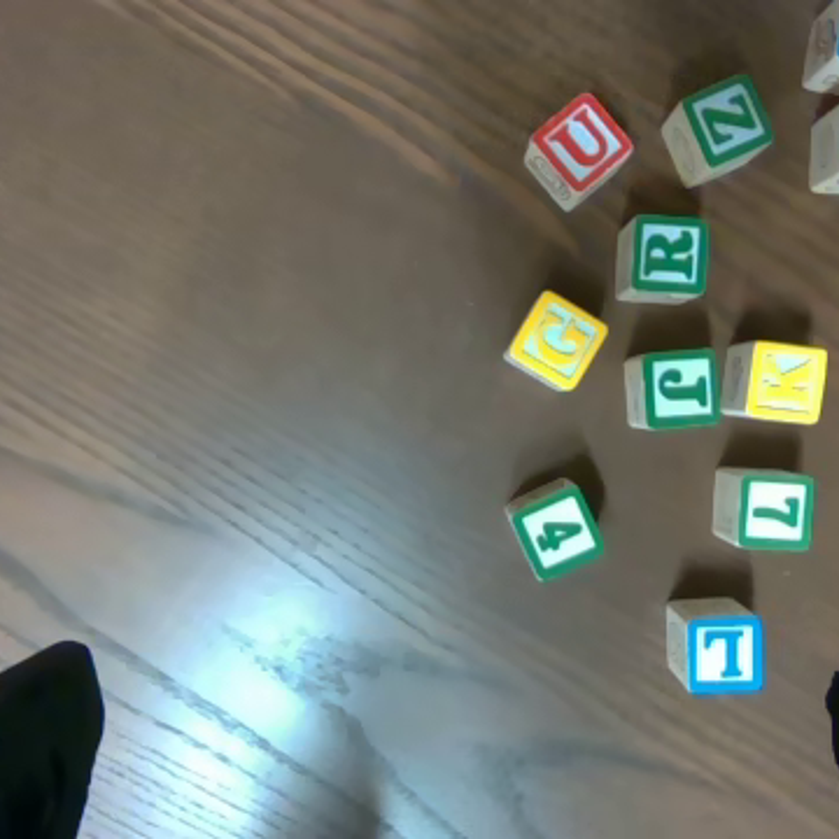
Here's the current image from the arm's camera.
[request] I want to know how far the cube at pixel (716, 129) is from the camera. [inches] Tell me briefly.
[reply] The cube at pixel (716, 129) has a depth from the camera of 11.7 inches.
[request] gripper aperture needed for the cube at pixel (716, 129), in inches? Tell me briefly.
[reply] A gripper closing on the cube at pixel (716, 129) needs an opening of about 1.5 inches.
